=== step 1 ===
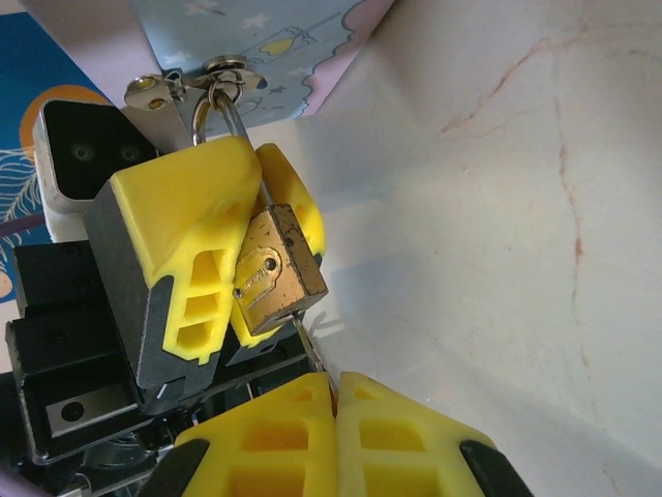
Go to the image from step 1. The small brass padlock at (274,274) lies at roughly 99 millimeters from the camera.
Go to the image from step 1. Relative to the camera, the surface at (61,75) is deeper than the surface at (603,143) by 571 millimeters.
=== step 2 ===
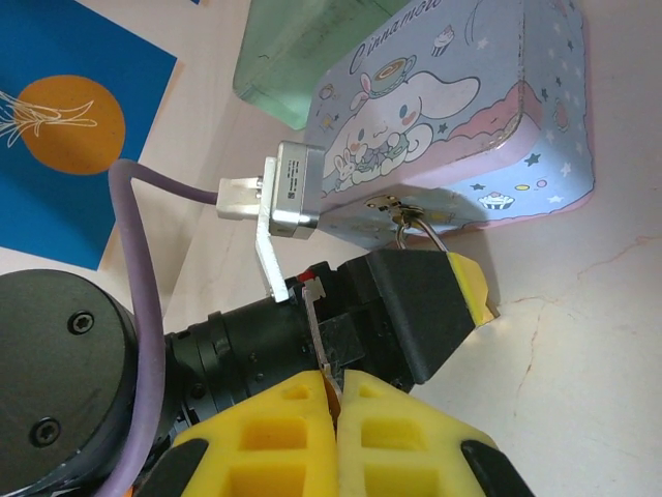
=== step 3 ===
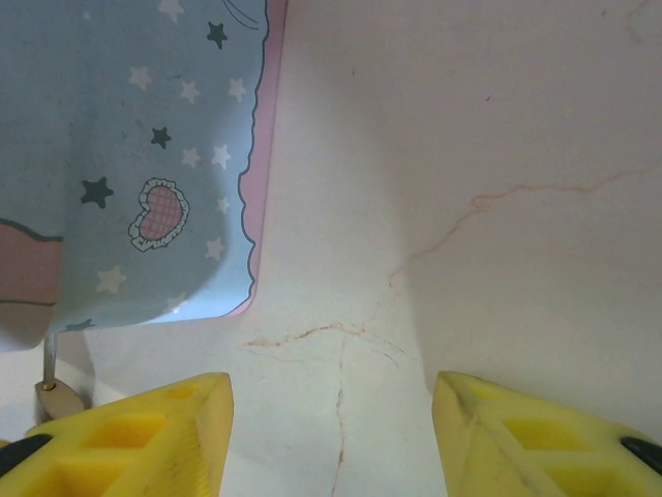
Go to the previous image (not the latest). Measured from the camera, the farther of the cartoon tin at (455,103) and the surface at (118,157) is the surface at (118,157).
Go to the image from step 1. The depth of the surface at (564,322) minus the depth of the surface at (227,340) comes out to -52 millimeters.
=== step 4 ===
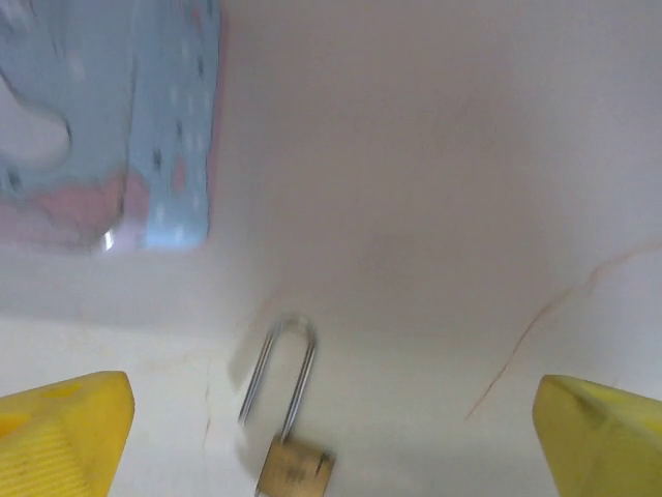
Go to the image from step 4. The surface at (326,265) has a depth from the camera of 191 millimeters.
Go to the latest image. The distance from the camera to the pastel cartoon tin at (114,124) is 125 millimeters.
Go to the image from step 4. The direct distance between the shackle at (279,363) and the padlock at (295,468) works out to 47 millimeters.
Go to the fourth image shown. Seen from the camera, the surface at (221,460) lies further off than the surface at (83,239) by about 69 millimeters.
